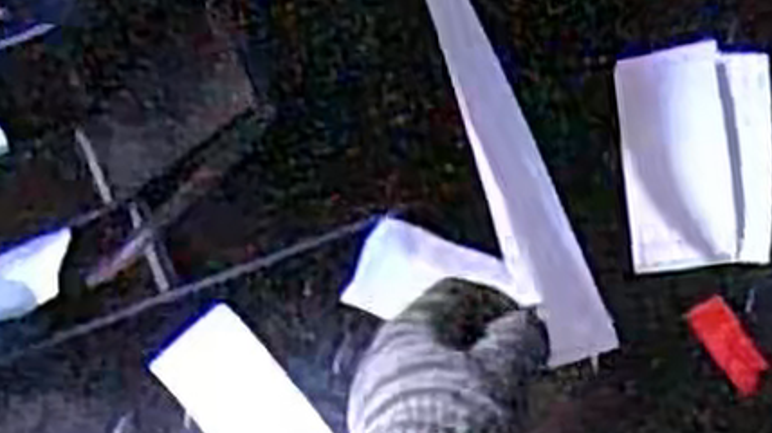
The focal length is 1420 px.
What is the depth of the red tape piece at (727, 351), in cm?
71.2
